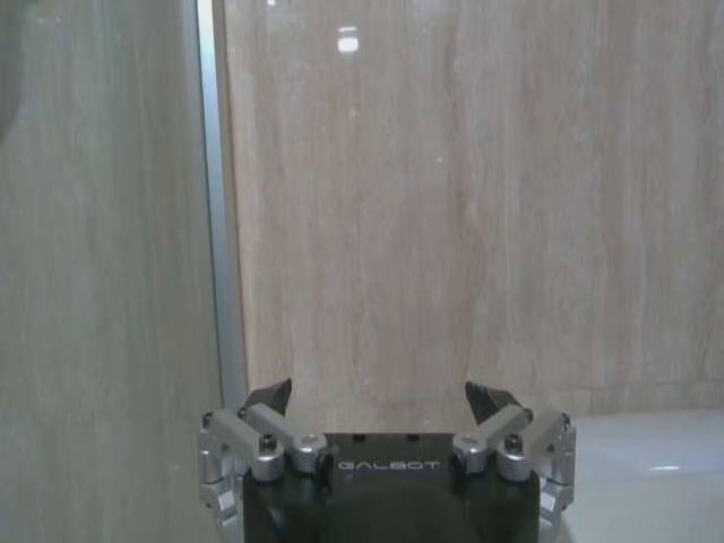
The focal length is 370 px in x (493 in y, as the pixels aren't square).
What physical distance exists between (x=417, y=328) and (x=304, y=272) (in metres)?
0.194

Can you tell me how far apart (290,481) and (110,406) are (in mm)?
607

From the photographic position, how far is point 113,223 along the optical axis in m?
0.583

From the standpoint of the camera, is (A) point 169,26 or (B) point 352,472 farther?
(A) point 169,26

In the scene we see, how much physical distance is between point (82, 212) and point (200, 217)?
7.91 inches

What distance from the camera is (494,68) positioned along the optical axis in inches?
22.57

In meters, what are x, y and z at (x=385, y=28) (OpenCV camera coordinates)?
(0.031, -0.301, 0.583)

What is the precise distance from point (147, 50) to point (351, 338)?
0.467 m

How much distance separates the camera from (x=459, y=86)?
0.576m

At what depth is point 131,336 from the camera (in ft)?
1.913

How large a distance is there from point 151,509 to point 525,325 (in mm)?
644

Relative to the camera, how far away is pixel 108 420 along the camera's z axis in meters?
0.586

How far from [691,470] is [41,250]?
36.14 inches

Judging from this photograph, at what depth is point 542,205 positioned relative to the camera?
0.578m

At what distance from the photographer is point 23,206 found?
1.908 ft

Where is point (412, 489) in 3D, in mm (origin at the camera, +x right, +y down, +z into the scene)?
(16, 53, 123)

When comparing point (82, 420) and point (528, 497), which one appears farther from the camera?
point (82, 420)

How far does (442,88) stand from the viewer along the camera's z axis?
578 mm

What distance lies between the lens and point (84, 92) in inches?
22.98

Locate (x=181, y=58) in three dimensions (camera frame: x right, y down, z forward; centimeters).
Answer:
(-28.4, -25.6, 56.1)

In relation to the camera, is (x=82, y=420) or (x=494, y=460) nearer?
(x=494, y=460)
